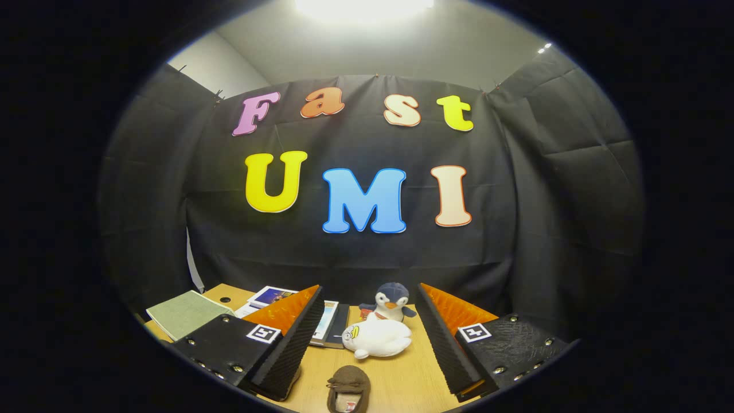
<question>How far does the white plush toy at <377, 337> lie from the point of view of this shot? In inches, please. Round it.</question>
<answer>15 inches</answer>
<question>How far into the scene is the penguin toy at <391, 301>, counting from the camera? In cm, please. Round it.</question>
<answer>49 centimetres</answer>
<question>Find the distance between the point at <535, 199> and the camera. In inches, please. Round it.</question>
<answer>25 inches</answer>
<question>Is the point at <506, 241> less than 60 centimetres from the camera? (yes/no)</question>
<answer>no</answer>
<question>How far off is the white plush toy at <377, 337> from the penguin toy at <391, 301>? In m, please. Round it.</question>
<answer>0.13 metres</answer>
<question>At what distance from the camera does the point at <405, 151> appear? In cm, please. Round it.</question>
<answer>81 centimetres</answer>
